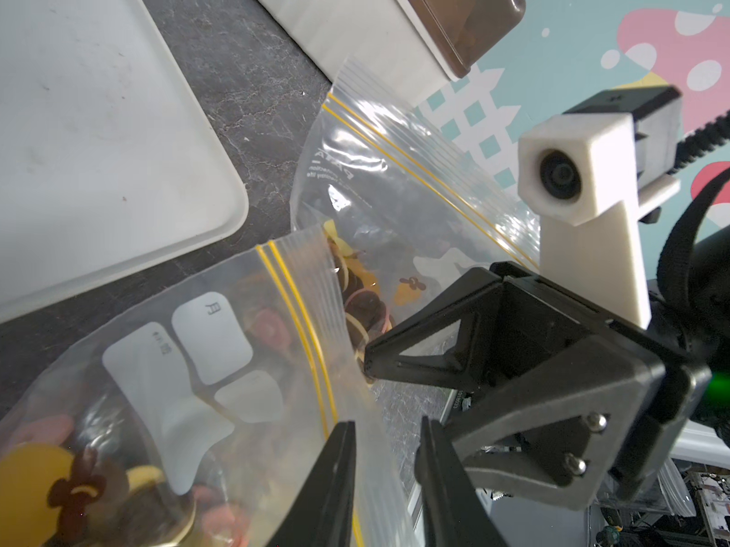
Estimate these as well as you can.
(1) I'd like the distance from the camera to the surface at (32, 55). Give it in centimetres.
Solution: 18.8 centimetres.
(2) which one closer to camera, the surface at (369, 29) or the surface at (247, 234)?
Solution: The surface at (247, 234).
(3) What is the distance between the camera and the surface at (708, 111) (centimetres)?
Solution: 36.5 centimetres.
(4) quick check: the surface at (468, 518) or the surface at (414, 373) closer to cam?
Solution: The surface at (468, 518).
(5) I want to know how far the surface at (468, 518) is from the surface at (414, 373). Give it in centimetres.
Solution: 9.2 centimetres.
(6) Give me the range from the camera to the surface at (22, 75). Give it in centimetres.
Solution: 18.2 centimetres.
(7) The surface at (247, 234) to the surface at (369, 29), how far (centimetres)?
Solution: 24.9 centimetres.
